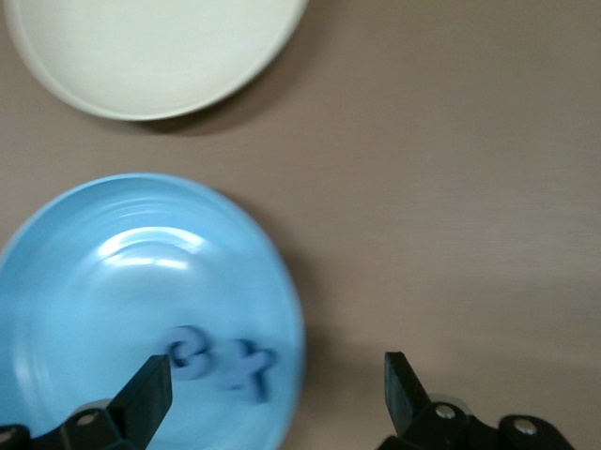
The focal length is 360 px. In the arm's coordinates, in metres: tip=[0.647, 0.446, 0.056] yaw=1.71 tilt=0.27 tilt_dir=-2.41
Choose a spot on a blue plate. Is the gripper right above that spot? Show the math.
Blue plate: at (138, 266)
Going straight down, the gripper lands at: (294, 340)
Gap right in the picture: about -0.108 m
Gap up in the picture: about 0.042 m
Picture right, in the arm's axes = (cos(yaw), sin(yaw)) = (cos(1.71), sin(1.71)) = (-0.139, 0.990)
Picture up, in the arm's axes = (-sin(yaw), cos(yaw)) = (-0.990, -0.139)
Move = gap right * picture right + gap up * picture up = -0.108 * (-0.139, 0.990) + 0.042 * (-0.990, -0.139) = (-0.027, -0.113) m
Goal = tip + move = (0.647, 0.446) + (-0.027, -0.113) = (0.620, 0.333) m
Length of the move = sqrt((-0.027)^2 + (-0.113)^2) = 0.116 m
Lined up (within 0.02 m)? 0.116 >= 0.02, so no
